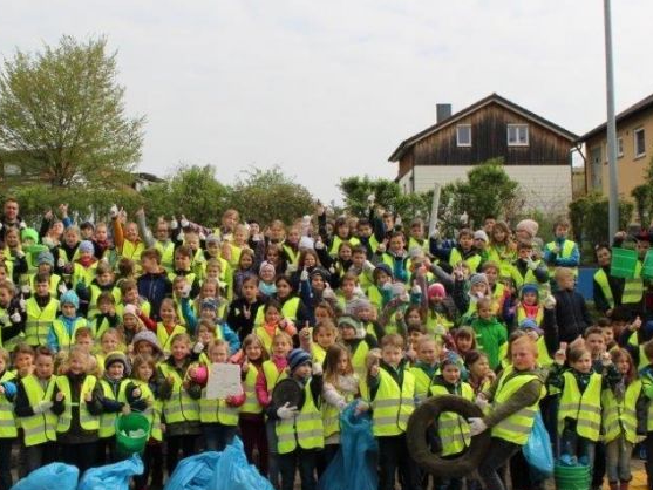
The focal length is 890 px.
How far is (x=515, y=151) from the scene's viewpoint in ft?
145

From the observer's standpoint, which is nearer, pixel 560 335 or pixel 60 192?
pixel 560 335

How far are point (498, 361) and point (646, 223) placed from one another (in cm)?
1072

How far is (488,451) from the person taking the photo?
7.14 m

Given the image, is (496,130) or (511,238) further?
(496,130)

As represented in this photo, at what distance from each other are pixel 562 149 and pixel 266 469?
127 feet

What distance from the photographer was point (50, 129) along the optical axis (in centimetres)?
4045

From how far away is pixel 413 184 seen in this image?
146ft

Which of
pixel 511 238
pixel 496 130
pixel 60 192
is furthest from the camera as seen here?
pixel 496 130

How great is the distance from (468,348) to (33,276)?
4.85 metres

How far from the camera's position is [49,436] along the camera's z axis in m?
7.60

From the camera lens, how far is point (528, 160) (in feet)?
144

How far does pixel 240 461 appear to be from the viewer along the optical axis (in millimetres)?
6980

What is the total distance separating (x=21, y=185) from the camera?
4075 centimetres

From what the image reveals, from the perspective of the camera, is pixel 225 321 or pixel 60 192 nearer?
pixel 225 321

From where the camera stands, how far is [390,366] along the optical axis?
746cm

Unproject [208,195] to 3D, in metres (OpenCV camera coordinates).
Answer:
(-4.81, -2.02, 36.09)

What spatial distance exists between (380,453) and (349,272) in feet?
11.3

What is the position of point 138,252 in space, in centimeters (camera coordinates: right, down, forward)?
(-252, 10, 1190)

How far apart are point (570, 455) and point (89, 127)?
35.8 meters

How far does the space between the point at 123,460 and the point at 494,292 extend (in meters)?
4.61

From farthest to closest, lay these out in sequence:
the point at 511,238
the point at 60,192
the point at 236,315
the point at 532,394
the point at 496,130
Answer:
1. the point at 496,130
2. the point at 60,192
3. the point at 511,238
4. the point at 236,315
5. the point at 532,394

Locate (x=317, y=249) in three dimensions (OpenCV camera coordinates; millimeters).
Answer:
(-128, 54, 11870)
